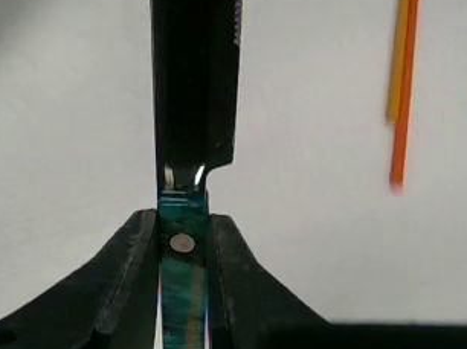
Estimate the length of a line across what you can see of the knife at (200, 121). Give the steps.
True size: about 1.6 cm
Edges: (155, 123), (233, 121)
Size in the image = sqrt((233 - 155)^2 + (123 - 121)^2) = 78 px
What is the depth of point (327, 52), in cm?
35.5
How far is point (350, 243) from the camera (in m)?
0.363
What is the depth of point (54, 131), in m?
0.340
